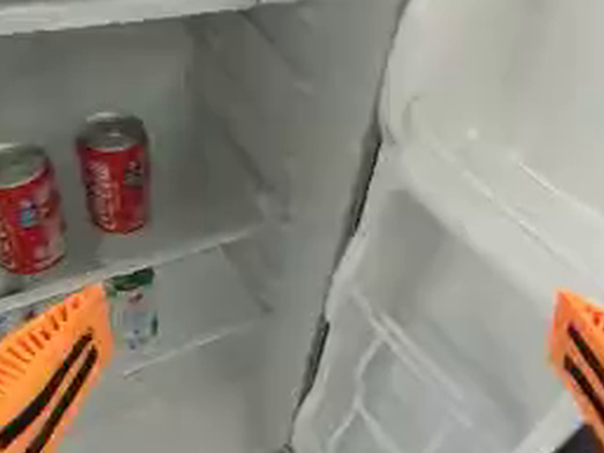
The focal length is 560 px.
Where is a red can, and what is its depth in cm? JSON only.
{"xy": [111, 144], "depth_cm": 46.4}
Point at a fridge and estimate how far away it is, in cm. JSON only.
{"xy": [478, 34], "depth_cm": 28.2}
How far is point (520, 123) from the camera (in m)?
0.304
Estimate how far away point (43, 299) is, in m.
0.469
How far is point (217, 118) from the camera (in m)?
0.662
